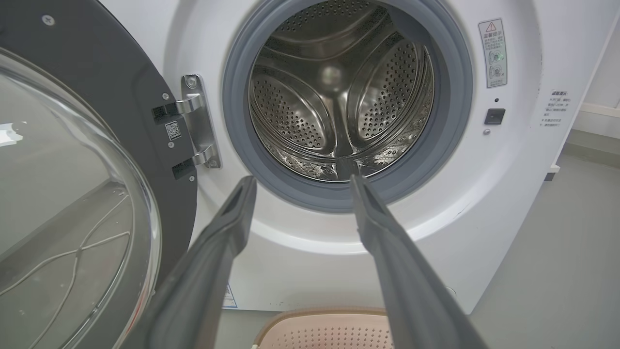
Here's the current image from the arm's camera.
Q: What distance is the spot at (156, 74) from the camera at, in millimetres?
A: The depth is 258 millimetres.
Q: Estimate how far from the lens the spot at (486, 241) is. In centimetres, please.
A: I'd say 40.6 centimetres.
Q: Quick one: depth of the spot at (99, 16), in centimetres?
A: It's about 20.1 centimetres away.
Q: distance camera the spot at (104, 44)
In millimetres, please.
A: It's roughly 209 millimetres from the lens.
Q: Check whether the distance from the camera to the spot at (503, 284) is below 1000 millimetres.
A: Yes.
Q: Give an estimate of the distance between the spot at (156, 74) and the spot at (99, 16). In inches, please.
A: Around 2.7 inches, point to point.
